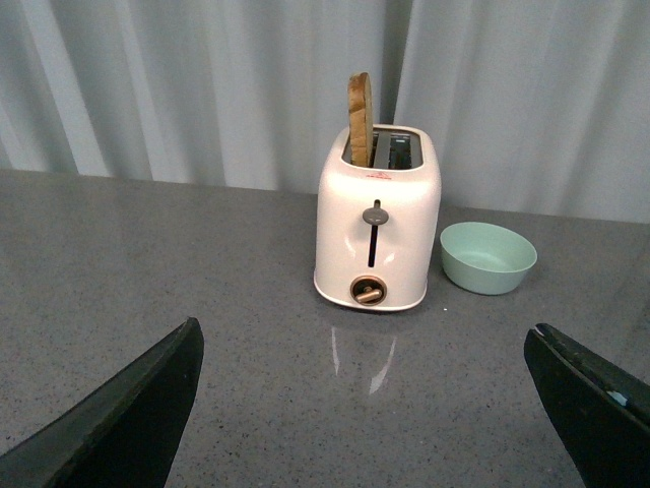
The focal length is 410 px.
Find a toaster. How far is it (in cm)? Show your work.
Pixel: (378, 210)
Edge pixels: (317, 210), (436, 223)
Apparent span = √((436 - 317)² + (223 - 210)²) = 120 px
Physical span ≈ 11.9 cm
Depth = focal length × physical span / apparent span = 410 × 11.9 / 120 = 40.7 cm
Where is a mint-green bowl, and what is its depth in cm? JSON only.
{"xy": [489, 258], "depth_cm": 56.5}
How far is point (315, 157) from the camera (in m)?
0.710
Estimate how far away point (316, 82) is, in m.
0.640
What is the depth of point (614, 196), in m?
0.672
